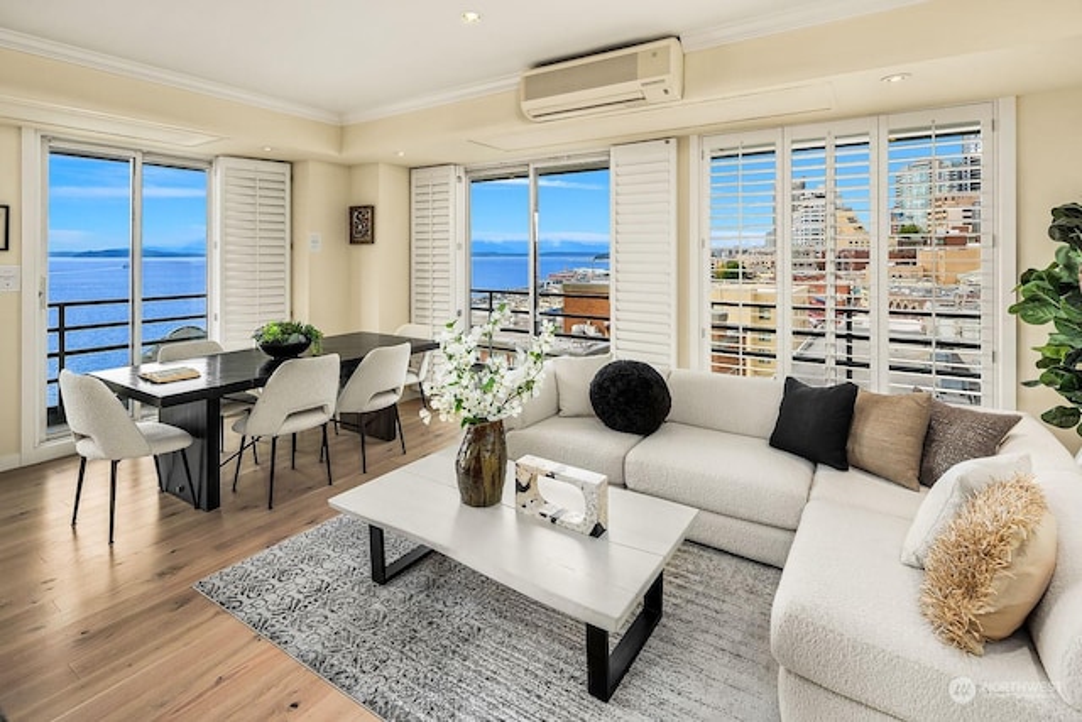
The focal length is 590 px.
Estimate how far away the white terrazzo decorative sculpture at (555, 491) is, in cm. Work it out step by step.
Edges: (514, 482), (607, 508)
Real span ≈ 35.4 cm
Span in pixels = sqrt((607 - 514)^2 + (508 - 482)^2) = 97 px
Distance from the camera = focal length * real span / span in pixels = 590 * 35.4 / 97 = 215.3 cm
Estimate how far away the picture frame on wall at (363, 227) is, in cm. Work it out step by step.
Edges: (361, 205), (361, 244)
Real span ≈ 37.4 cm
Span in pixels = 244 - 205 = 39 px
Distance from the camera = focal length * real span / span in pixels = 590 * 37.4 / 39 = 565.8 cm
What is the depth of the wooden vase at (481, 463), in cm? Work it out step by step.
Edges: (481, 422), (481, 508)
Real span ≈ 33.1 cm
Span in pixels = 508 - 422 = 86 px
Distance from the camera = focal length * real span / span in pixels = 590 * 33.1 / 86 = 227.1 cm
